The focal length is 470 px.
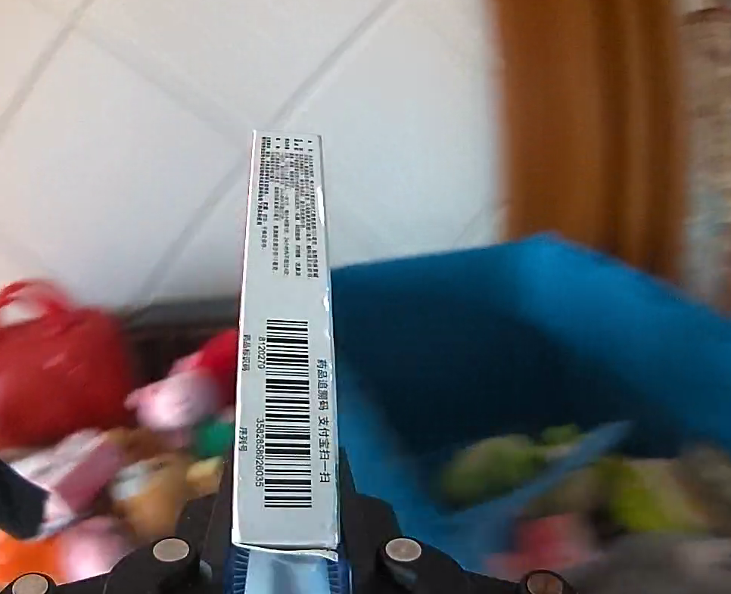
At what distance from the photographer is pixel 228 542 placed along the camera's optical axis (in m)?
0.08

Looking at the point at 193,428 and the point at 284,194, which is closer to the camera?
the point at 284,194

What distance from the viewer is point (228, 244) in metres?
0.81

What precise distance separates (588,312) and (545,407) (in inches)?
6.09

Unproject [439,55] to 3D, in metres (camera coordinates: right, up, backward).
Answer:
(0.158, 0.465, -0.815)

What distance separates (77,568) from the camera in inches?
14.24

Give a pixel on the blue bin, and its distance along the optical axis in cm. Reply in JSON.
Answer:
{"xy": [561, 334], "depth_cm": 57.9}

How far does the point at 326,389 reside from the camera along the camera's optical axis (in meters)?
0.09

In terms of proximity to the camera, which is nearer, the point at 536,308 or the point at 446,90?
the point at 536,308

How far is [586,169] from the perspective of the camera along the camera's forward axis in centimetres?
83.3

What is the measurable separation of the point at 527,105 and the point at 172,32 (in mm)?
640

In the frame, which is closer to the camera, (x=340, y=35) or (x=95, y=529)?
(x=95, y=529)

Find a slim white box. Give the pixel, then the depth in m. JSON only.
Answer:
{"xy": [285, 334], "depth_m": 0.092}

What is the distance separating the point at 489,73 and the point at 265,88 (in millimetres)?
447

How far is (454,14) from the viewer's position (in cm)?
79.5

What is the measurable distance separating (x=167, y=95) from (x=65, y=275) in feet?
1.22

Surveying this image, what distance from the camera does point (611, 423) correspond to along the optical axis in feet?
1.65

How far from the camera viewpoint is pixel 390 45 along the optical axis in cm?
78.2

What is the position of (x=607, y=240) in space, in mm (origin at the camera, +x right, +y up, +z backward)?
(517, 126, -895)
